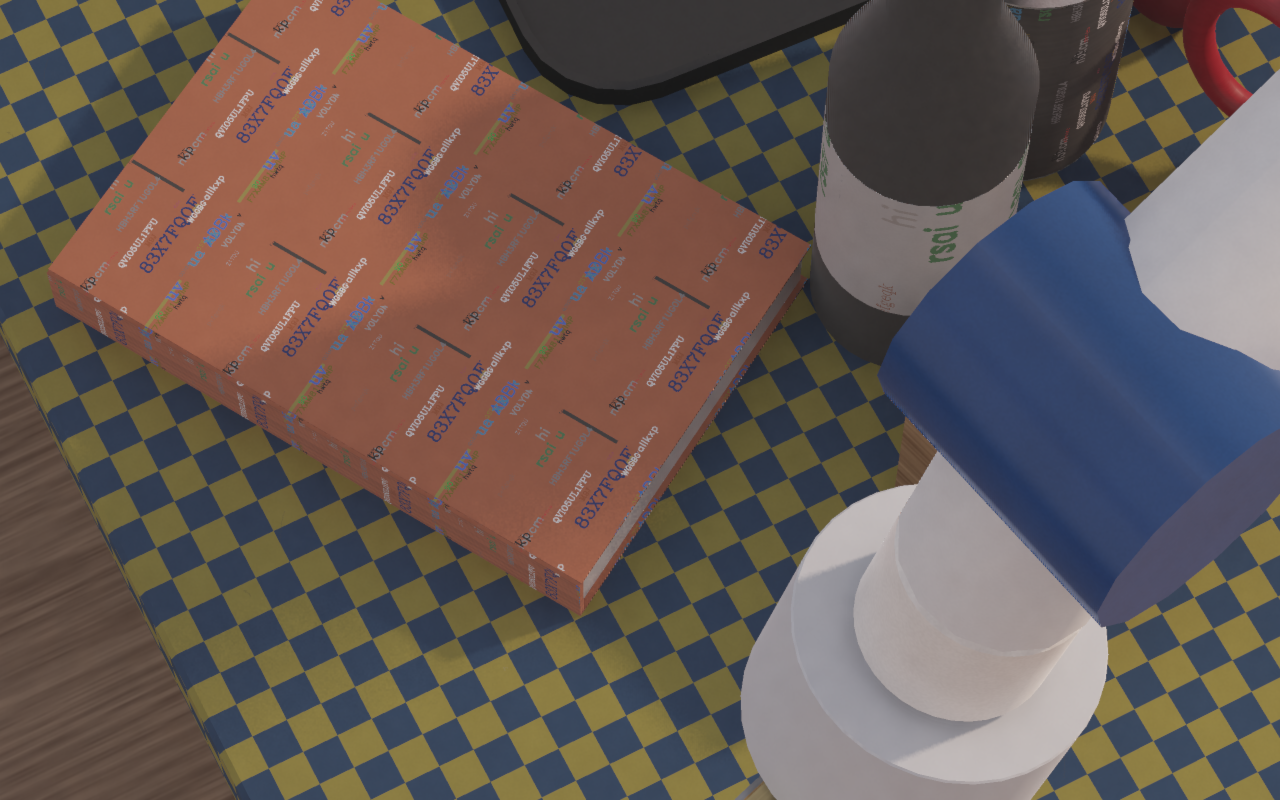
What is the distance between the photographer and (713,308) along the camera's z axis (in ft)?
4.410

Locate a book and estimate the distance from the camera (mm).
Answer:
(433, 283), 1347 mm

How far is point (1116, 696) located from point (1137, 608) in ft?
1.482

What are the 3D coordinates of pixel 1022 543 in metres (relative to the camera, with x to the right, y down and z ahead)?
(0.077, 0.029, 0.879)

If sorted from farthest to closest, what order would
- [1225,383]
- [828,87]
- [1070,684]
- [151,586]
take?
[151,586]
[828,87]
[1070,684]
[1225,383]

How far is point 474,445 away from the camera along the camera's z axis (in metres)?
1.326

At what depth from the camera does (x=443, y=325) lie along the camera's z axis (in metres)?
1.342

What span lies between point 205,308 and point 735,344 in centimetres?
16.2

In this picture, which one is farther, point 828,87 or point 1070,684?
point 828,87

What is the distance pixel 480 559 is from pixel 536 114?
0.467 ft

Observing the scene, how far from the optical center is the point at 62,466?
2.009m

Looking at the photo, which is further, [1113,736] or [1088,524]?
[1113,736]

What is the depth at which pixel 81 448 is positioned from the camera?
1.352 metres

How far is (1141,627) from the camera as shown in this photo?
1330 mm

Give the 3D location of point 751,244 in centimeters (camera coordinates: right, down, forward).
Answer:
(3.4, -4.8, 135.3)

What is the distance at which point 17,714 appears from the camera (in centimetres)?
196.1

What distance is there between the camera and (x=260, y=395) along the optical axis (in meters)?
1.333

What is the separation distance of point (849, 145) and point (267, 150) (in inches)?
8.25
